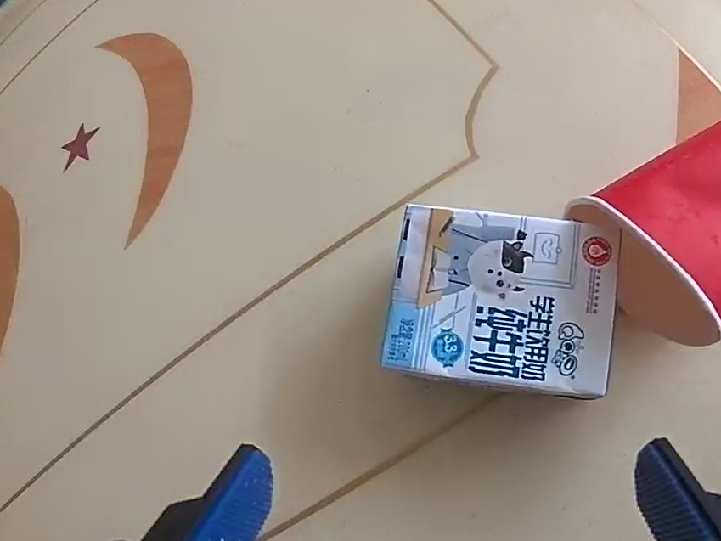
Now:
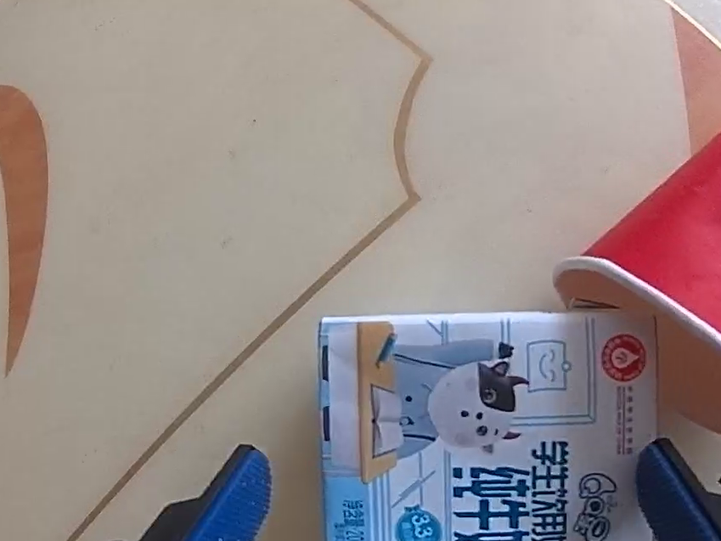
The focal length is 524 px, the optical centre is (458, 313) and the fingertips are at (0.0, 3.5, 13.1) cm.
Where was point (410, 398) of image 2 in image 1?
[457, 257]
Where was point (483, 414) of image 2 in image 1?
[502, 272]
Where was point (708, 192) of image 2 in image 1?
[673, 168]
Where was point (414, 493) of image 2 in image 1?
[448, 320]
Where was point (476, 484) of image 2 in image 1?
[491, 319]
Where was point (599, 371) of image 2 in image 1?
[579, 256]
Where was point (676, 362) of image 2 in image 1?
[634, 267]
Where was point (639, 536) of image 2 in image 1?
[598, 376]
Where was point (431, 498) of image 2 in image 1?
[460, 324]
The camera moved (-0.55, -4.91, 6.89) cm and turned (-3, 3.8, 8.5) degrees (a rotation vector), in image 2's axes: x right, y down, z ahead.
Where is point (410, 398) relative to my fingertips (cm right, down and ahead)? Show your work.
Match in image 1: (457, 257)
Lens distortion: small
Corrected for the turn = (457, 257) rotated by (3, -3.8, -8.5) degrees = (412, 232)
Shift in y = 232 − 398 = -166 px
Pixels from centre = 232 − 313 = -81 px
Depth = (focal length × move down − pixels from centre × move ahead) ÷ shift = (524 × (-4.91) − (-81) × 6.89) ÷ (-166) = (-2572.84 − (-558.09)) ÷ (-166) = -2014.75 ÷ (-166) = 12.1 cm
Right of the camera = (x − centre x) × depth ÷ focal length = (410 − 458) × 12.1 ÷ 524 = -1.1 cm
Down from the camera = (y − centre y) × depth ÷ focal length = (398 − 313) × 12.1 ÷ 524 = 2.0 cm
Offset = (right, down, depth) − fingertips = (-1.1, 2.0, 12.1) − (0.0, 3.5, 13.1) = (-1.1, -1.5, -1.0) cm
Between the fingers? maybe
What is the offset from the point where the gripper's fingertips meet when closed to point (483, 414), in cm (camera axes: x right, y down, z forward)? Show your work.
Match in image 1: (502, 272)
Lens distortion: small
Corrected for the turn = (502, 272) rotated by (3, -3.8, -8.5) degrees = (459, 241)
Shift in y = 241 − 414 = -173 px
Pixels from centre = 241 − 313 = -72 px
Depth = (focal length × move down − pixels from centre × move ahead) ÷ shift = (524 × (-4.91) − (-72) × 6.89) ÷ (-173) = (-2572.84 − (-496.08)) ÷ (-173) = -2076.76 ÷ (-173) = 12.0 cm
Right of the camera = (x − centre x) × depth ÷ focal length = (483 − 458) × 12.0 ÷ 524 = 0.6 cm
Down from the camera = (y − centre y) × depth ÷ focal length = (414 − 313) × 12.0 ÷ 524 = 2.3 cm
Offset = (right, down, depth) − fingertips = (0.6, 2.3, 12.0) − (0.0, 3.5, 13.1) = (0.6, -1.2, -1.1) cm
Between the fingers? maybe
